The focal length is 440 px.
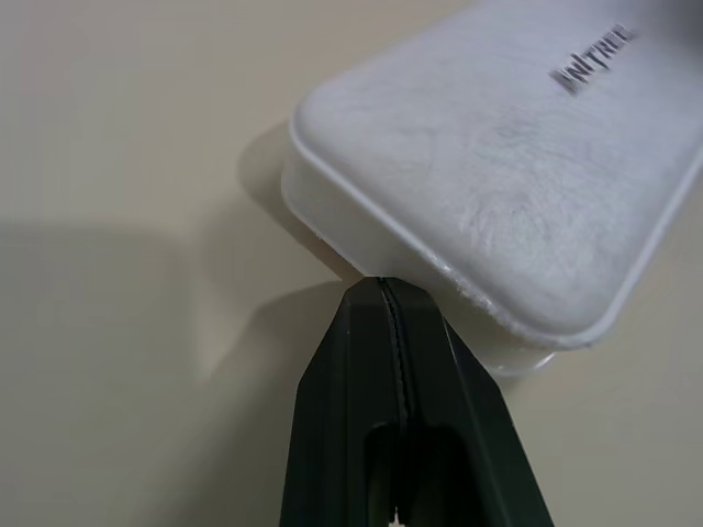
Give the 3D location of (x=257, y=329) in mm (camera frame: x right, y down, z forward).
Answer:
(-22, 15, 100)

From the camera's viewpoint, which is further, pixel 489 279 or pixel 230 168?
pixel 230 168

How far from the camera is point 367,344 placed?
2.64 inches

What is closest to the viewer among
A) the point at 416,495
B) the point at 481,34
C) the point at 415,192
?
the point at 416,495

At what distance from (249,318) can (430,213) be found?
4.8cm

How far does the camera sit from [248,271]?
10.7 centimetres

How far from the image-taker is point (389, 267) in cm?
9.3

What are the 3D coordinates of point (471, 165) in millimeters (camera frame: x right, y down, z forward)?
(26, -21, 92)

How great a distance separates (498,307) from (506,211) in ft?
0.070

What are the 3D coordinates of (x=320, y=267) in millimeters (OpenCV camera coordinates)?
(-8, 0, 111)

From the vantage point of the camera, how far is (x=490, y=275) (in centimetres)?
7.8

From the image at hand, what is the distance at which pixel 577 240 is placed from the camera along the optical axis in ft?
0.284

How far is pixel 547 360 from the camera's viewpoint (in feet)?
0.334

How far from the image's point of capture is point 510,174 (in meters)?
0.093

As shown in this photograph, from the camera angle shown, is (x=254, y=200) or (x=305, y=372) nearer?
(x=305, y=372)

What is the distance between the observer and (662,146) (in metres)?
0.110

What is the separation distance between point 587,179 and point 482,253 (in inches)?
1.50

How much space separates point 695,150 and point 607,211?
4.2cm

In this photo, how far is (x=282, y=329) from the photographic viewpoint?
0.101 metres

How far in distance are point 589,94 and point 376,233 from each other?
0.073 meters

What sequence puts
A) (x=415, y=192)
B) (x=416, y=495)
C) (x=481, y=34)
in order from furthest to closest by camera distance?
(x=481, y=34) > (x=415, y=192) > (x=416, y=495)
